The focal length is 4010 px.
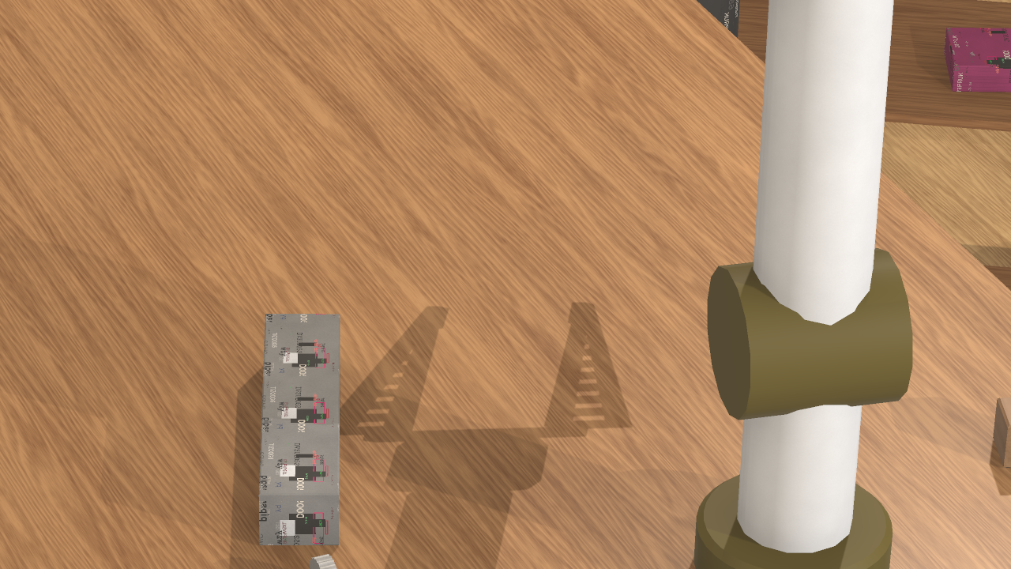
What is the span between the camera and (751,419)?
224.3cm

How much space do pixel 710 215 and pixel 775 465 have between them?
425mm

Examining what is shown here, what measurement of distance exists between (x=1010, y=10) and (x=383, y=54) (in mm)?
1315

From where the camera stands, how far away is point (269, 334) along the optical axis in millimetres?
2442

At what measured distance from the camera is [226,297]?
2544mm

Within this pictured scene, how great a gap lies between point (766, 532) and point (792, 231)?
0.658 ft

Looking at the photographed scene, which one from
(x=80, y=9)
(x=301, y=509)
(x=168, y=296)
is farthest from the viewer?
(x=80, y=9)

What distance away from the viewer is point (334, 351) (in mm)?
2428

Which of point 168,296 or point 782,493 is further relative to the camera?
point 168,296

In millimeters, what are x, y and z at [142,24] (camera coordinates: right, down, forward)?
(-257, -184, 2840)

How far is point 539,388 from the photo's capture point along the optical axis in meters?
2.47

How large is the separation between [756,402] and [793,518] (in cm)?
9.4

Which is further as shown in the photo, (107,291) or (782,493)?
(107,291)

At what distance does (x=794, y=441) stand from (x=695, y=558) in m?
0.12

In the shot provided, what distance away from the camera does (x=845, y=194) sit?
2.15 m

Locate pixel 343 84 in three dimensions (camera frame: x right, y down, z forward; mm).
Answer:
(-112, -138, 2775)

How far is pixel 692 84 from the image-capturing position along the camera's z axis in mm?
2785

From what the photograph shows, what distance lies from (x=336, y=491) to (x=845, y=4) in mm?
441

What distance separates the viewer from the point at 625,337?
2515mm

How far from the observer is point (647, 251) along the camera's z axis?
102.40 inches

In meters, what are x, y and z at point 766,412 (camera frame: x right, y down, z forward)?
(0.144, 0.071, 2.211)

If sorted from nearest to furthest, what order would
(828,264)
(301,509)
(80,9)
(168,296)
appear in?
(828,264) → (301,509) → (168,296) → (80,9)
